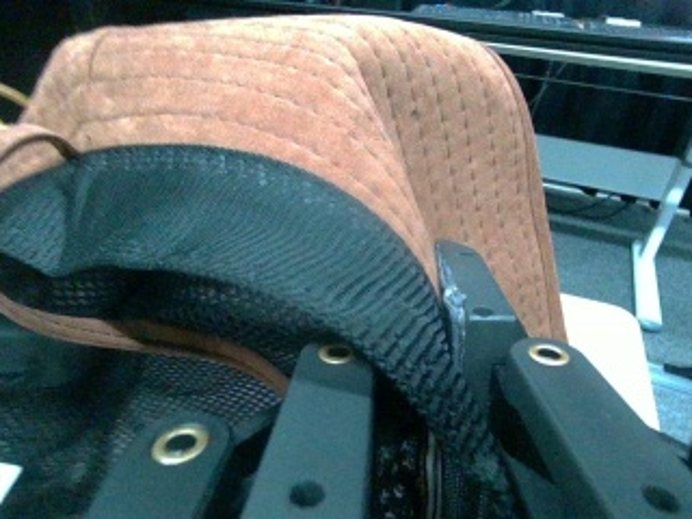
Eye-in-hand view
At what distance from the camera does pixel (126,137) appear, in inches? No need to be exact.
4 in
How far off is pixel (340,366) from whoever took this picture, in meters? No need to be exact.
0.07 m
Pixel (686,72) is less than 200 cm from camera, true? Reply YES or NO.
YES
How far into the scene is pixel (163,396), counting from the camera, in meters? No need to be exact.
0.14 m
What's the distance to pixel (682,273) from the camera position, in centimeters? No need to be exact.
160 cm
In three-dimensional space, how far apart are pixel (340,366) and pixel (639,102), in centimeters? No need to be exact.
192 cm
